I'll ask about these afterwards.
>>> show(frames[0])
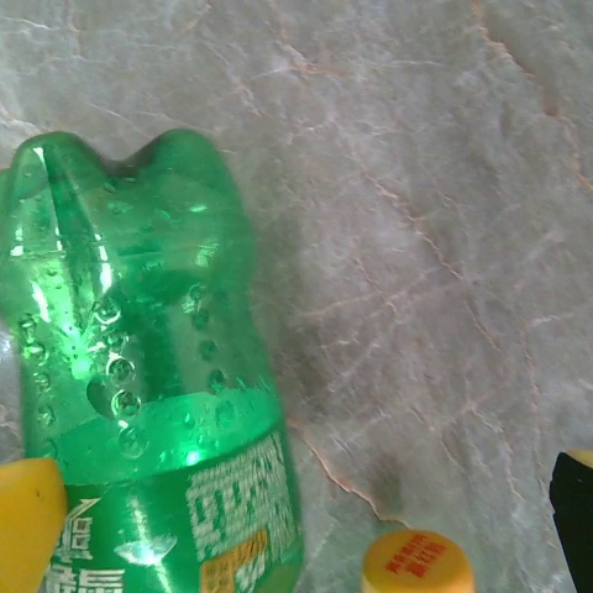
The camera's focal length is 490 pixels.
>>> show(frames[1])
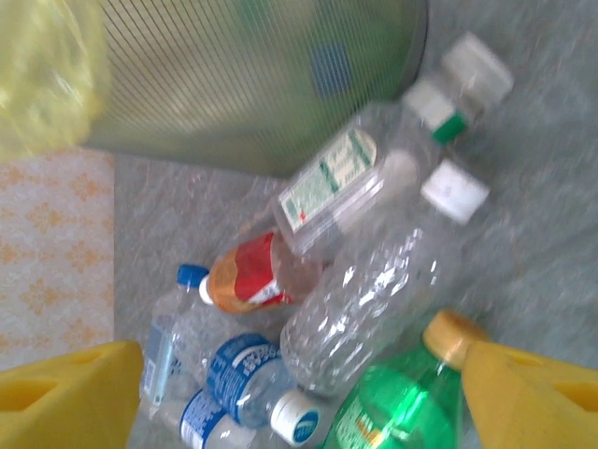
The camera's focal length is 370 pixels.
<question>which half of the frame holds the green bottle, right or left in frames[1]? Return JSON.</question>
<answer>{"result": "right"}</answer>
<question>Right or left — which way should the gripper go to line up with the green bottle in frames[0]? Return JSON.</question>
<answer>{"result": "left"}</answer>
